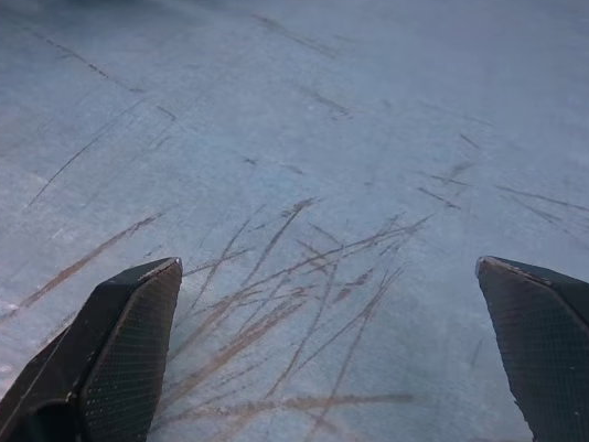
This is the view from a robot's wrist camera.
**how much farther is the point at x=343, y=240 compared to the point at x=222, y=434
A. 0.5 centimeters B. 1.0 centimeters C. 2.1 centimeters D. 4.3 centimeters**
D

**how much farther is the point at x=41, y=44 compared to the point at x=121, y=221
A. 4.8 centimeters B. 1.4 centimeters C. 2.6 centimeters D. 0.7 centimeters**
A

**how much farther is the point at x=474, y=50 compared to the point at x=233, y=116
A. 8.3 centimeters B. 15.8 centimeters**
A

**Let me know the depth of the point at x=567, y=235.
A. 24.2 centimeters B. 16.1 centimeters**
B

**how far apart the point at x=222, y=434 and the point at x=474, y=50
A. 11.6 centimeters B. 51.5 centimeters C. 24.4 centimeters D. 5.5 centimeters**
C

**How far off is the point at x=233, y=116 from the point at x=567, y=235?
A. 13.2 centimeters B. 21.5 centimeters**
A

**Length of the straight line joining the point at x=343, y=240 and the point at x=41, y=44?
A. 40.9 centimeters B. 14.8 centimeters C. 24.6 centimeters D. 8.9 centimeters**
B

